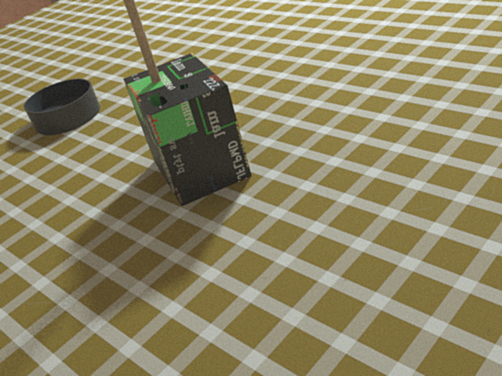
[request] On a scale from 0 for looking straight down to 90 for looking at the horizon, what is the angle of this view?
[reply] 55 deg
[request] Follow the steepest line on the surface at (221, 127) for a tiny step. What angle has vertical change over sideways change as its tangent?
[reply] 90 deg
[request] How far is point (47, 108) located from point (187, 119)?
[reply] 26.2 cm
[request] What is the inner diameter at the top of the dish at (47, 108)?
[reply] 6.3 cm
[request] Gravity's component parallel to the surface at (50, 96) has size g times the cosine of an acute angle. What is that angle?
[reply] 1 deg
